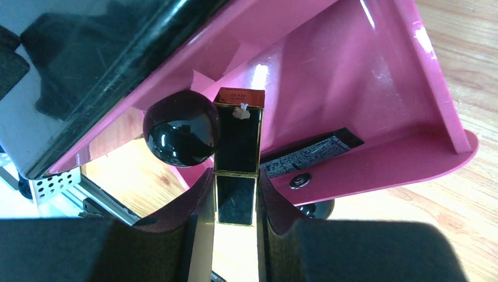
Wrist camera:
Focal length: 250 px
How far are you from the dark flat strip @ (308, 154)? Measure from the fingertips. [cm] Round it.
About 5 cm.
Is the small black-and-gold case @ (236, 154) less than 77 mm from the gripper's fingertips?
Yes.
